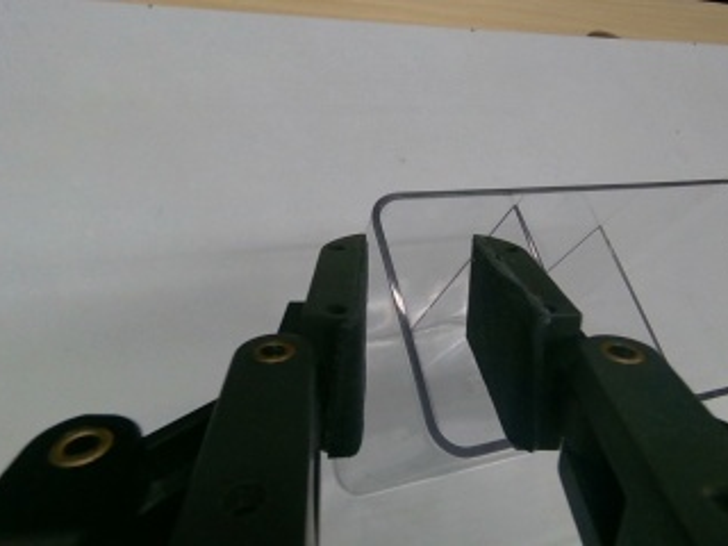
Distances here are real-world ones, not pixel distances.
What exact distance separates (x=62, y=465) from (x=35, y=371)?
0.475ft

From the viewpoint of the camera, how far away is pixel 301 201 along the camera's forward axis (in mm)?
235

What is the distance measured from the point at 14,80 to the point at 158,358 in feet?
0.498

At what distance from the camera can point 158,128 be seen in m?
0.236

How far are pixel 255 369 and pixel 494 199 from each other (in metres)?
0.073

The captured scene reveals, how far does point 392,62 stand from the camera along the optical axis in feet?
0.964

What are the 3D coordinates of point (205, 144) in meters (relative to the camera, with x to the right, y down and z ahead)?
(-0.075, -0.061, 0.238)

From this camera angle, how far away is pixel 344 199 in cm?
24.1

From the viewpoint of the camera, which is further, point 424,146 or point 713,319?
point 424,146

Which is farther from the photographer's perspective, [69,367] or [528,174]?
[528,174]

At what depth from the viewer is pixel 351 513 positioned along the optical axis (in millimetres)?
178

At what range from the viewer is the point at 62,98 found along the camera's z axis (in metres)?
0.232

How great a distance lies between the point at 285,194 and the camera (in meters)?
0.235

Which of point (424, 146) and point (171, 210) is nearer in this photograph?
point (171, 210)

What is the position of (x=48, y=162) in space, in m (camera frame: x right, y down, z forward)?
(-0.135, -0.047, 0.216)

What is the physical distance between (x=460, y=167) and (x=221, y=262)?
0.136m

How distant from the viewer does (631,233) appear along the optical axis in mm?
164

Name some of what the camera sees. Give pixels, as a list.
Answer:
- organizer (588,283)
